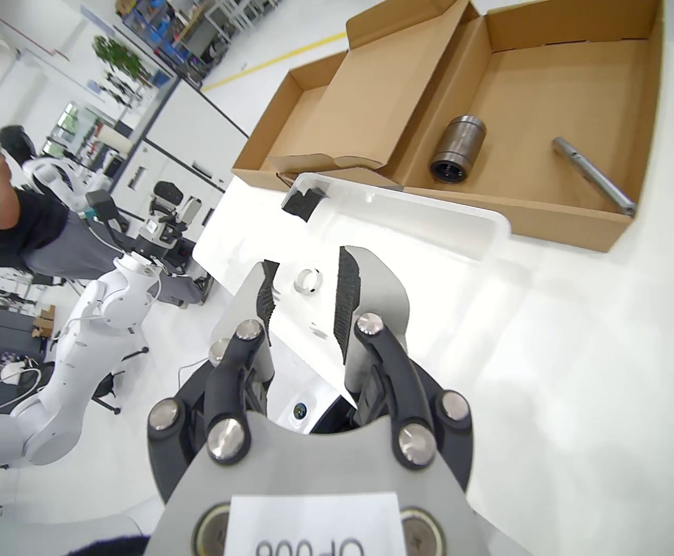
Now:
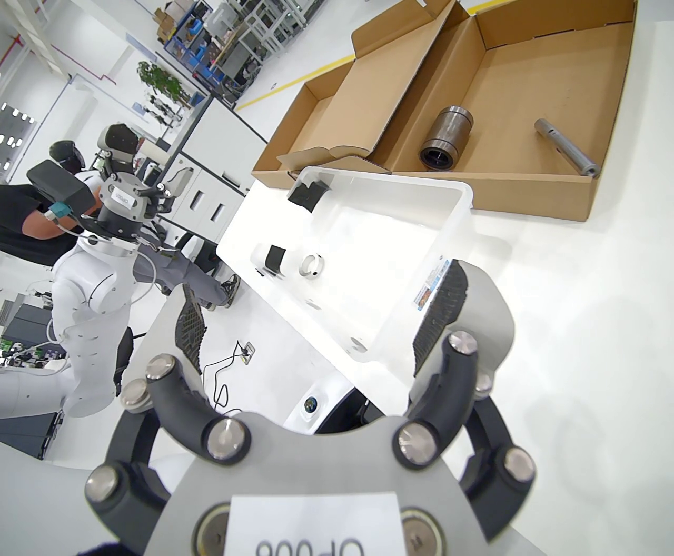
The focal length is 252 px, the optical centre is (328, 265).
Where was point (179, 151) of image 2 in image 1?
[143, 138]
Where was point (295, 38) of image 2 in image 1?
[266, 17]
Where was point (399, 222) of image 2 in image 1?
[406, 238]
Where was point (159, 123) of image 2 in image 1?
[116, 103]
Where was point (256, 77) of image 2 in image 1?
[224, 56]
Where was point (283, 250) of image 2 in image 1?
[277, 264]
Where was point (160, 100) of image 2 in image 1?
[118, 78]
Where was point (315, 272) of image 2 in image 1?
[313, 289]
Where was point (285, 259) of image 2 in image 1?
[279, 273]
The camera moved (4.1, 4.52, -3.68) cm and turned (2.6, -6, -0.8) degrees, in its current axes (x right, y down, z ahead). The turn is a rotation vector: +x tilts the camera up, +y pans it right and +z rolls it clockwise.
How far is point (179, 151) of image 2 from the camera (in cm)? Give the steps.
Match in image 1: (143, 138)
Lens distortion: too large to triangulate
Estimated depth ≈ 133.2 cm
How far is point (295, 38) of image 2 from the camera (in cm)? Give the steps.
Match in image 1: (266, 17)
Lens distortion: too large to triangulate
Estimated depth ≈ 403.9 cm
